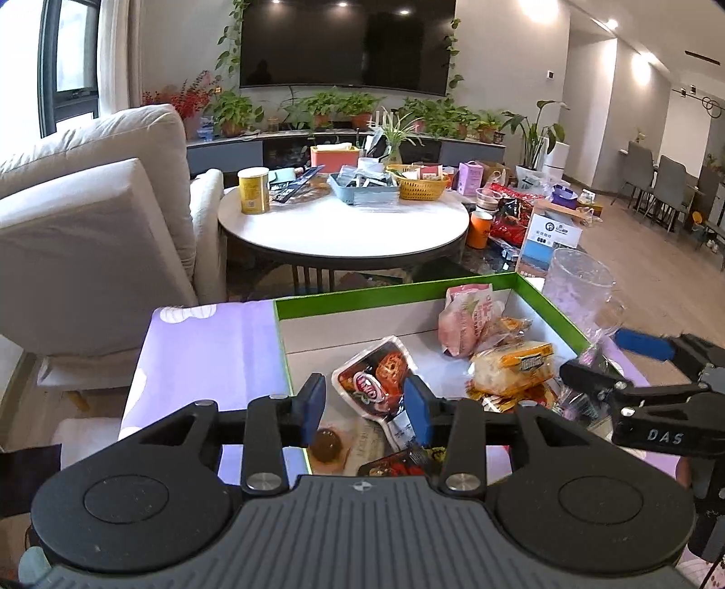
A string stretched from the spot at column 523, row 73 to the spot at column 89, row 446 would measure 375.6 centimeters.
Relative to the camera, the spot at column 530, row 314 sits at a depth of 35.1 centimeters.
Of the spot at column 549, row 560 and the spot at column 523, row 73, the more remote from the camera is the spot at column 523, row 73.
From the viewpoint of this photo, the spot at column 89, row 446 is 64.4 centimeters away.
